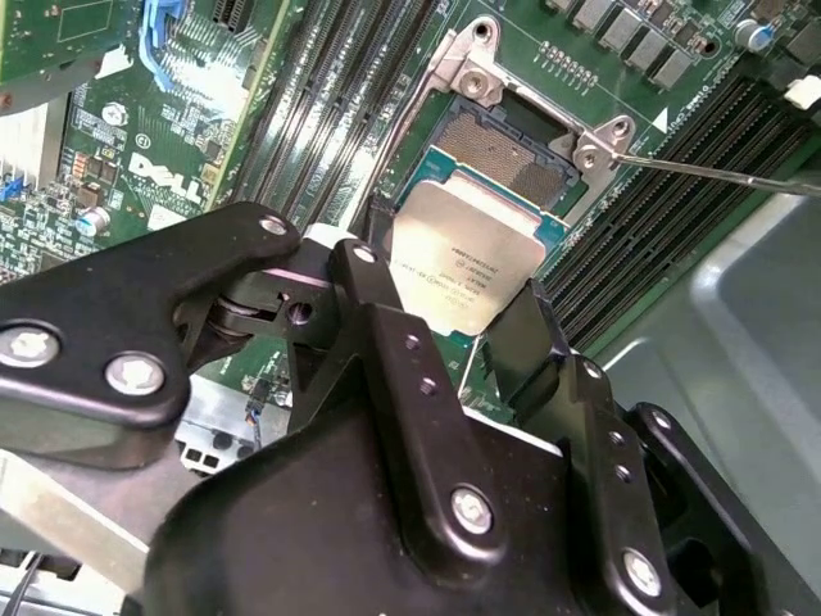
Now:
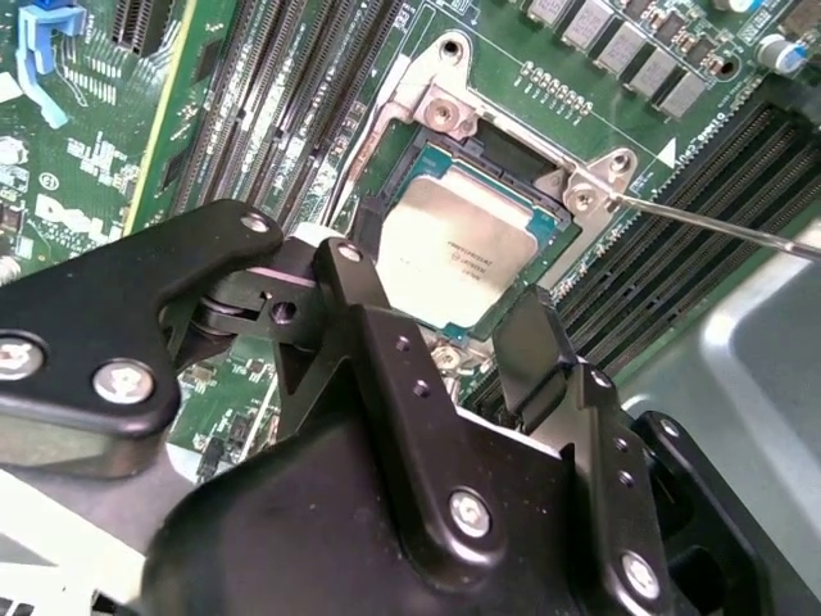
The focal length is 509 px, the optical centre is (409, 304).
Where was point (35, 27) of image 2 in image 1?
[156, 9]
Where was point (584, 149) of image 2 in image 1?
[591, 116]
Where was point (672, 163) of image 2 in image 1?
[665, 129]
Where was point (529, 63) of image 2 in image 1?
[546, 42]
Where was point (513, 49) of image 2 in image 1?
[533, 31]
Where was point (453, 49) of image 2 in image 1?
[484, 31]
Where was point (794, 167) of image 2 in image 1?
[768, 132]
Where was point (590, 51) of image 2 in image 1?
[596, 33]
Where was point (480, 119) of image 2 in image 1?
[505, 89]
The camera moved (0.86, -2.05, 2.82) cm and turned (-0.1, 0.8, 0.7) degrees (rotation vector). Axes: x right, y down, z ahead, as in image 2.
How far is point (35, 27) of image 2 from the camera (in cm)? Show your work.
In image 1: (156, 9)
Lens distortion: small
Corrected for the turn = (156, 9) rotated by (0.1, -0.8, -0.7) degrees = (143, 9)
Parallax in x = 143 - 35 = 108 px
Pixels from centre = 143 - 409 = -266 px
Depth = (focal length * move right - pixels from centre * move ahead) / parallax = (509 * 0.86 - (-266) * 2.82) / 108 = (437.74 - (-750.12)) / 108 = 1187.86 / 108 = 11.0 cm
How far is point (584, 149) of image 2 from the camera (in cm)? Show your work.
In image 1: (591, 116)
Lens distortion: small
Corrected for the turn = (591, 116) rotated by (0.1, -0.8, -0.7) degrees = (581, 114)
Parallax in y = 114 - 149 = -35 px
Pixels from centre = 114 - 304 = -190 px
Depth = (focal length * move down - pixels from centre * move ahead) / parallax = (509 * (-2.05) - (-190) * 2.82) / (-35) = (-1043.45 - (-535.8)) / (-35) = -507.65 / (-35) = 14.5 cm
